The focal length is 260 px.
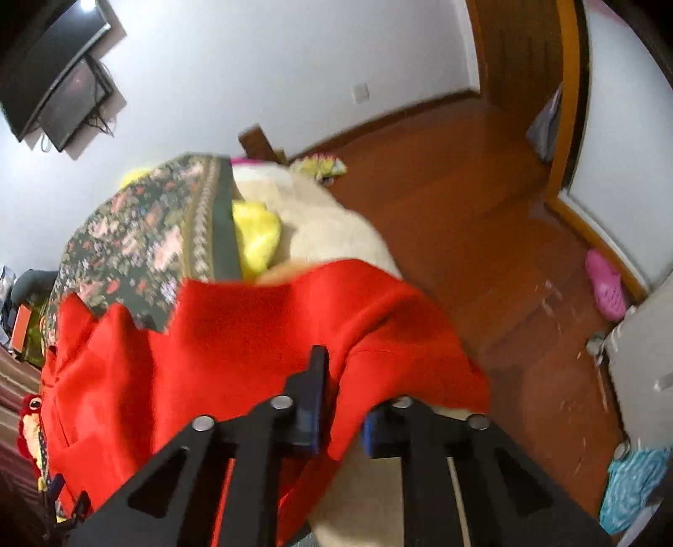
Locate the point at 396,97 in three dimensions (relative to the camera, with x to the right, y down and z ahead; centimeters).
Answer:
(33.0, -108.4, 120.3)

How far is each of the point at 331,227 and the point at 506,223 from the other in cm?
73.7

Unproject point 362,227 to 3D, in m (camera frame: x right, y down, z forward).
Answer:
(0.030, -0.072, 0.330)

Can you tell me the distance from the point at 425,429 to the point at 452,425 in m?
0.012

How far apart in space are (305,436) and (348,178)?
46.35 inches

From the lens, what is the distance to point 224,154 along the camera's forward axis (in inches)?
43.37

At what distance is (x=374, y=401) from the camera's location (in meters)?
0.079

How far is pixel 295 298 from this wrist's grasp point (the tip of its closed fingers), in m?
0.040

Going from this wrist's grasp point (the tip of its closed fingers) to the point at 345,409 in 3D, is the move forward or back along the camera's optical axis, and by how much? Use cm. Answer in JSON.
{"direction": "back", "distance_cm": 4.8}

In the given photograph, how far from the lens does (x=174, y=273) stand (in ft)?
0.712

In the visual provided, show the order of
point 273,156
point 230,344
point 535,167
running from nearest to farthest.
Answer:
point 230,344, point 273,156, point 535,167

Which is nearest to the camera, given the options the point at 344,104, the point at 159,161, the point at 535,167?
the point at 535,167

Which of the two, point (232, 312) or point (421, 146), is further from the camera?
point (421, 146)

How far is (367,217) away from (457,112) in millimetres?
1014

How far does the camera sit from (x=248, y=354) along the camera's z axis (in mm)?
123

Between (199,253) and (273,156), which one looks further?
(273,156)

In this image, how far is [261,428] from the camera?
0.064 meters

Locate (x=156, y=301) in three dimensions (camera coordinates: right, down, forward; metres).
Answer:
(-0.182, 0.018, 0.211)

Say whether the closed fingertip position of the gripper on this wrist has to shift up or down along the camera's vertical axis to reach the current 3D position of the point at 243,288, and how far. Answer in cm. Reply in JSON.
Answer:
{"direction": "up", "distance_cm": 3.4}

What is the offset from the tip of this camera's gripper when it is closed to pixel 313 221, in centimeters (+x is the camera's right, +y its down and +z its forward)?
(-3.3, -11.2, 18.2)

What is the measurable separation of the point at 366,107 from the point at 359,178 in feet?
1.722

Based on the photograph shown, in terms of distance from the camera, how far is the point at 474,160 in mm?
945

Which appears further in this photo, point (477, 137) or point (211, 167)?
point (477, 137)

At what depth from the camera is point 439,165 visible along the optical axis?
39.00 inches

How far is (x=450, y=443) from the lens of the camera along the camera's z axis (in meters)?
0.061

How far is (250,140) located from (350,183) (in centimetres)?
60.9

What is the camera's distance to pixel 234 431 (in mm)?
66
